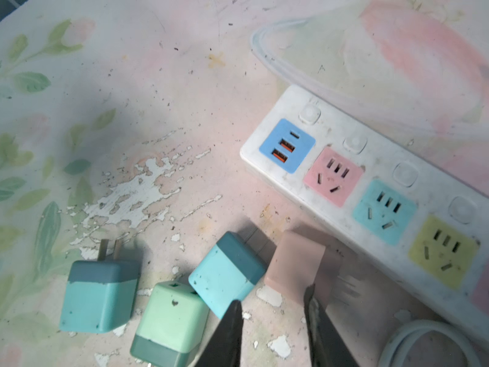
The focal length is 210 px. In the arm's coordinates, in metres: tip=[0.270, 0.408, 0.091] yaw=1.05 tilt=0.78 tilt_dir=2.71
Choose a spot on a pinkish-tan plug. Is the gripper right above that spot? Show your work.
Pinkish-tan plug: pixel (294, 260)
Where the gripper would land: (276, 293)
Error right in the picture ≈ 0.012 m
Error up in the picture ≈ 0.019 m
Picture right, in the arm's axes = (cos(yaw), sin(yaw)) = (cos(1.05), sin(1.05)) = (0.498, 0.867)
Picture up, in the arm's axes = (-sin(yaw), cos(yaw)) = (-0.867, 0.498)
Move = error right · picture right + error up · picture up = 0.012 · (0.498, 0.867) + 0.019 · (-0.867, 0.498) = (-0.010, 0.020) m
New position = tip + move = (0.270, 0.408) + (-0.010, 0.020) = (0.260, 0.428) m
Length of the move = √((-0.010)² + 0.020²) = 0.022 m
Lined up (within 0.02 m)? 0.022 ≥ 0.02, so no
